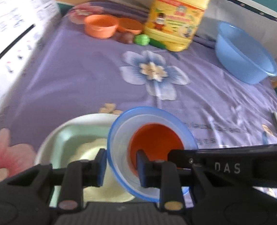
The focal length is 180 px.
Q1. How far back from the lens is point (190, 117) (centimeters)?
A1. About 35 cm

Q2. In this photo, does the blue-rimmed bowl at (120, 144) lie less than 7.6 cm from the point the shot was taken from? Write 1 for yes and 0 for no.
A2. 0

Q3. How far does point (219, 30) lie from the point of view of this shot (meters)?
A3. About 0.49 m

